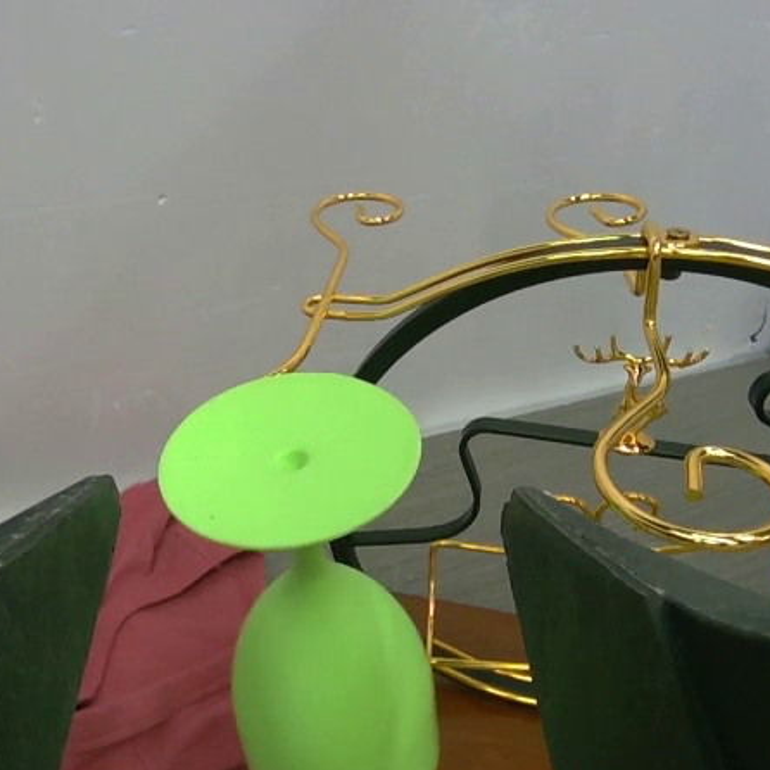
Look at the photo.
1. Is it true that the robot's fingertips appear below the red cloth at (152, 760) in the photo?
No.
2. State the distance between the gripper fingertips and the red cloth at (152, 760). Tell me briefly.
26.7 centimeters.
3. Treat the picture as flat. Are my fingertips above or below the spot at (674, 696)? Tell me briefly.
In the picture, the fingertips are above the spot at (674, 696).
